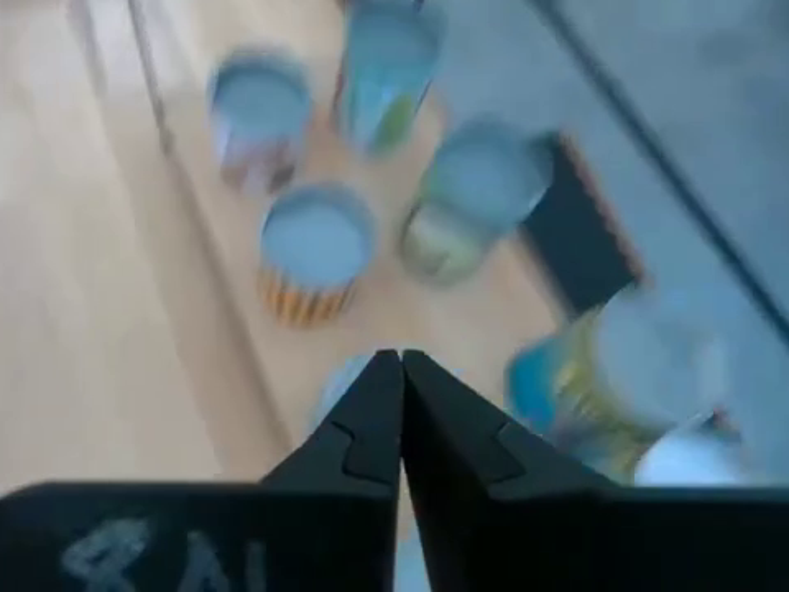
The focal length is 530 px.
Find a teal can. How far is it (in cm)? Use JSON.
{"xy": [395, 38], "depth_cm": 32.6}
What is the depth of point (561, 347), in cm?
28.4
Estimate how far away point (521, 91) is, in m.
1.696
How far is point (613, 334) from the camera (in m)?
0.249
